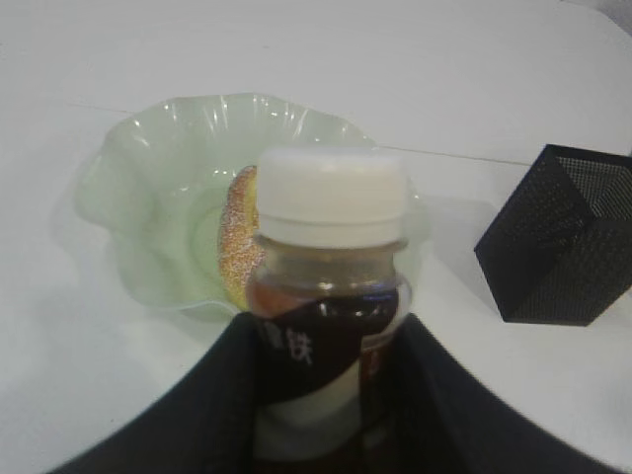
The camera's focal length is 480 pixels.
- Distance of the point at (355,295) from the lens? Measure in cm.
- 9.8 centimetres
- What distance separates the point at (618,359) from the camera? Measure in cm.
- 35.1 centimetres
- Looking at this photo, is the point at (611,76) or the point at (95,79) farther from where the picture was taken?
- the point at (611,76)
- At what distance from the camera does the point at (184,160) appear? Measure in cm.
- 35.5 centimetres
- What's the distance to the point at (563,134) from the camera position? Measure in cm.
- 59.2 centimetres
